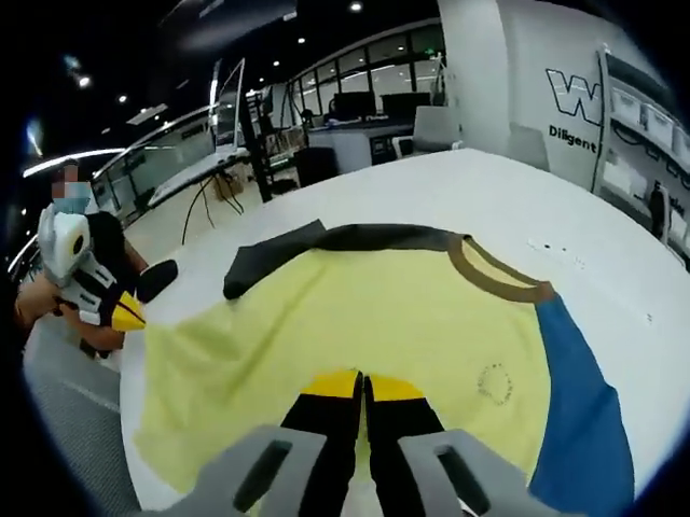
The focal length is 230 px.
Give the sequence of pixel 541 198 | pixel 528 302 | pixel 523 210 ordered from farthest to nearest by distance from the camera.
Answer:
pixel 541 198 → pixel 523 210 → pixel 528 302

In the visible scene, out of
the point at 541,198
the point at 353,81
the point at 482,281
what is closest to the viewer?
the point at 482,281

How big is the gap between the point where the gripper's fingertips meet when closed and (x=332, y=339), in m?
0.094

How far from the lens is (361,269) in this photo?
11.49 inches

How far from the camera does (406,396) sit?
0.084m

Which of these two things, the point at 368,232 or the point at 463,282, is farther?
the point at 368,232

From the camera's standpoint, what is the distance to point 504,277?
251 millimetres

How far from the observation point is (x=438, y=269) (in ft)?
0.904

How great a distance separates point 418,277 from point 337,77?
192.66 inches

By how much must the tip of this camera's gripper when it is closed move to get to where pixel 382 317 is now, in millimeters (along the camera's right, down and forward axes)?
(14, -6, 101)

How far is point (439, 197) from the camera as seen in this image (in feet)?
1.703

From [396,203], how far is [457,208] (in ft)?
0.472

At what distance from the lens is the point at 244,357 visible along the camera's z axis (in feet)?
0.655

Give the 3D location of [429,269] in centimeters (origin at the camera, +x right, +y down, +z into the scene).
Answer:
(9.1, 0.1, 27.7)

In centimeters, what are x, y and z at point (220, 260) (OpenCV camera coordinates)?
(-27.8, -1.9, 39.8)

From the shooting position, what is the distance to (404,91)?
2634mm

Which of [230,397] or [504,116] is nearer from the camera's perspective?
[230,397]

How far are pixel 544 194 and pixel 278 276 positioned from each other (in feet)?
2.616

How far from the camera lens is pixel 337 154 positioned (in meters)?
2.049

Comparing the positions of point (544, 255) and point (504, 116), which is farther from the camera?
point (504, 116)

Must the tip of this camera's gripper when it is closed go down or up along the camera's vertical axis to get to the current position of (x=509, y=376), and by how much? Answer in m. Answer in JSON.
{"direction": "down", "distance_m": 0.038}

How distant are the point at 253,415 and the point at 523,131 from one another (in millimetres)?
2669

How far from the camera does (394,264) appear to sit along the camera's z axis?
293 mm

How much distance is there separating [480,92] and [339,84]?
3.138 m

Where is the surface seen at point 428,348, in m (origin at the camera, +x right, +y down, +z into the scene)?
(0.065, 0.073, 0.192)

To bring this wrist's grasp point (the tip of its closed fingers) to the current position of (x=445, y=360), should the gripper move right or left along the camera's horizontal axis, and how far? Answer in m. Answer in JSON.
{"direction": "right", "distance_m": 0.066}

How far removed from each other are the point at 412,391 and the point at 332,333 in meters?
0.141
